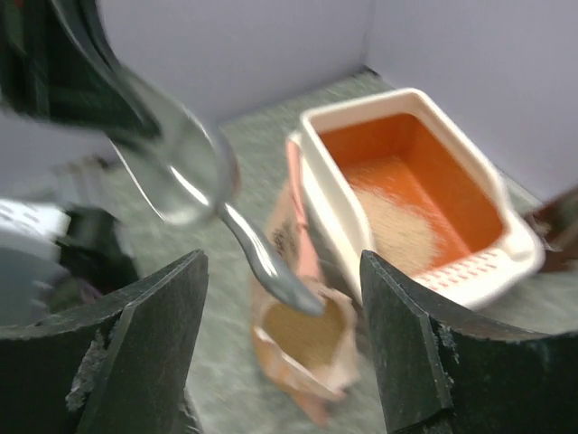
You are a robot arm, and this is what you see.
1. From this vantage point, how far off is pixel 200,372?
20.3 inches
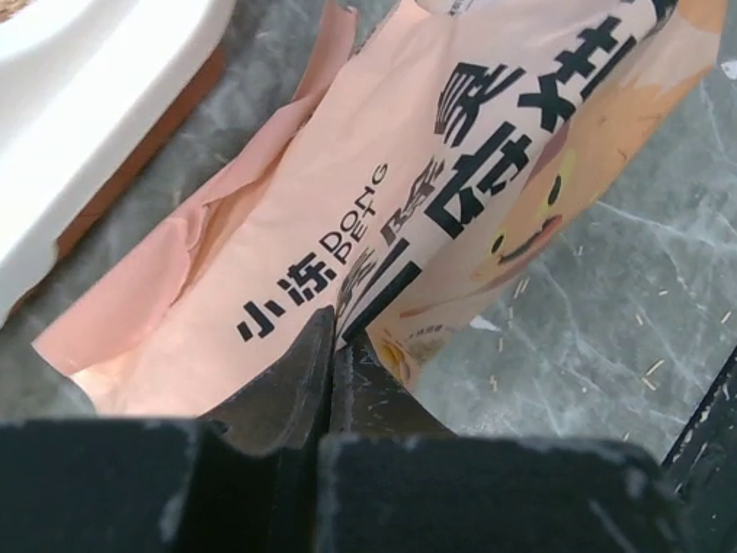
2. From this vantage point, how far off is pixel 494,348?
11.3 inches
